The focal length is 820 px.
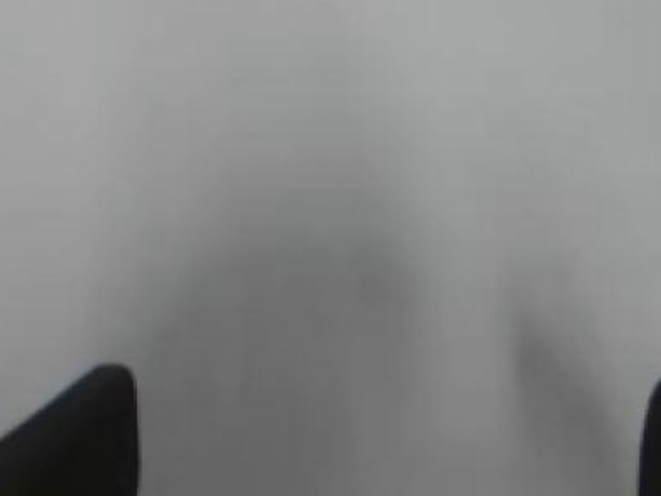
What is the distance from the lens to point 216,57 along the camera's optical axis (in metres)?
0.240

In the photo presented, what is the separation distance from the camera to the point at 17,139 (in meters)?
0.237

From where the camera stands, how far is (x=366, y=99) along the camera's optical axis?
0.231 metres

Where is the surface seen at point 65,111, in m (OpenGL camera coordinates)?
(-0.075, 0.039, -0.238)

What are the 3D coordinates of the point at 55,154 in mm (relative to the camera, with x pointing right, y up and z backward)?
(-76, 26, -234)

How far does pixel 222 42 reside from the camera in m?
0.242

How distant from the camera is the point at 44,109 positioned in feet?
0.786

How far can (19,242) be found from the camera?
8.90 inches

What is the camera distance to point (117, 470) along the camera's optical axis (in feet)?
0.378

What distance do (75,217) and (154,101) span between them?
4.0cm

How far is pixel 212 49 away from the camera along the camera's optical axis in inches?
9.50

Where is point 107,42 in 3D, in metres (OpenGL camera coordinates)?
(-0.066, 0.061, -0.245)

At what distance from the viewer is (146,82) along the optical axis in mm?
239
